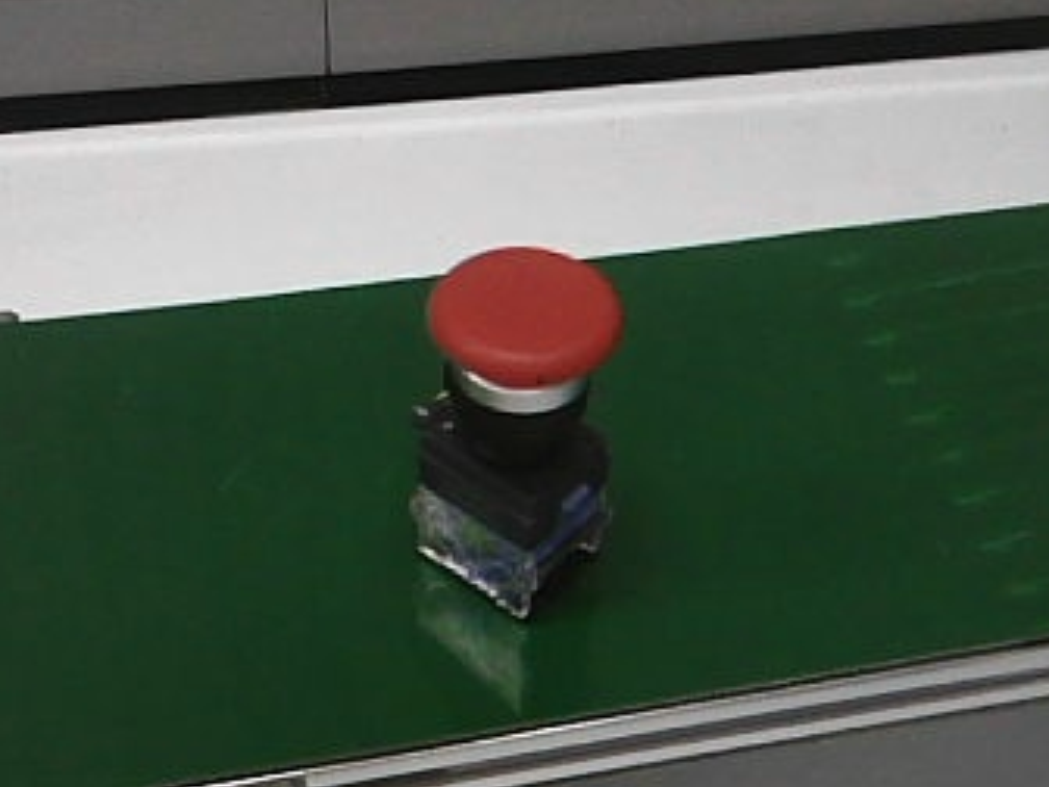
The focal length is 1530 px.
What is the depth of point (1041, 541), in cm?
36.6
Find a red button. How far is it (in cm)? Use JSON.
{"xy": [526, 316], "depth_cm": 29.6}
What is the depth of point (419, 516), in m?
0.345
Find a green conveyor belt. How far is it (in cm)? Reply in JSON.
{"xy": [54, 563], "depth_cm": 35.2}
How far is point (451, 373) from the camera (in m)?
0.304
